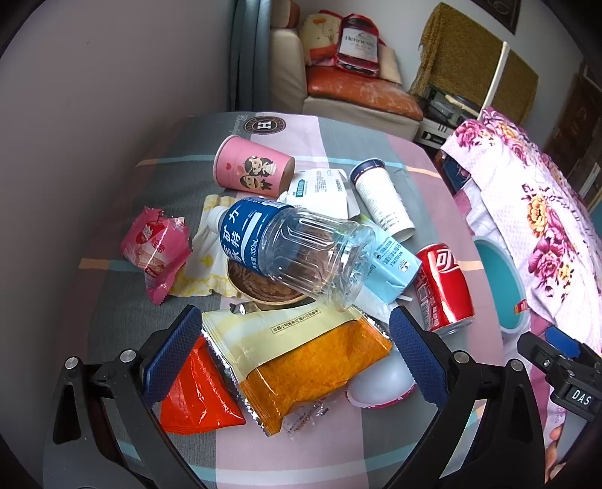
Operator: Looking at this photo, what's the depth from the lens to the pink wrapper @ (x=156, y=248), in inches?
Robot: ~7.4 inches
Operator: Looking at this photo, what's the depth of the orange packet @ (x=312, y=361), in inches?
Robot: ~5.9 inches
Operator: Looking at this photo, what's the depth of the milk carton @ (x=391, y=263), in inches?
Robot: ~8.4 inches
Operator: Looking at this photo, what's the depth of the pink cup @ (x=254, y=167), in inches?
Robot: ~10.1 inches
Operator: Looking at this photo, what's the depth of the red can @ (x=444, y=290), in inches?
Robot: ~7.6 inches
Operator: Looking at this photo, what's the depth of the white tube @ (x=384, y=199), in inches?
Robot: ~10.5 inches
